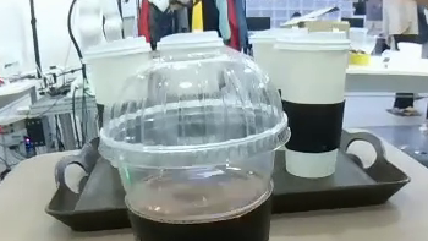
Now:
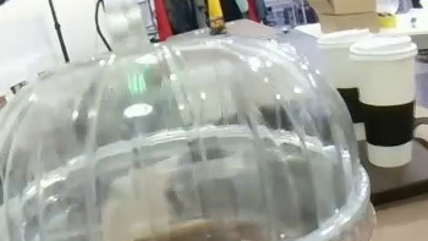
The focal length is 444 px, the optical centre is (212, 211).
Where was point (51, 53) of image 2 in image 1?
[24, 49]
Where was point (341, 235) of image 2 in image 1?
moved
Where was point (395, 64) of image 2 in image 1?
[324, 57]
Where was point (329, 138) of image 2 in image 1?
moved
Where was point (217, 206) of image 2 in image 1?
moved
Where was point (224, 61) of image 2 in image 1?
moved
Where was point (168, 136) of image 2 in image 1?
moved
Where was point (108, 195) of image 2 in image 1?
out of view
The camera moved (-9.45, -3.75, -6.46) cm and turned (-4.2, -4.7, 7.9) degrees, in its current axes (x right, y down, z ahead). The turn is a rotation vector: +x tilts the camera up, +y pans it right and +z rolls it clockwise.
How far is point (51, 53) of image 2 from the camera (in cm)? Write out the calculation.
Same point in image 1: (24, 49)
Lens distortion: too large to triangulate
Estimated depth ≈ 225.7 cm
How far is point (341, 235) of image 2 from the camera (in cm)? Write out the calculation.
Same point in image 1: it moved, so can't triangulate
Estimated depth ≈ 8.2 cm
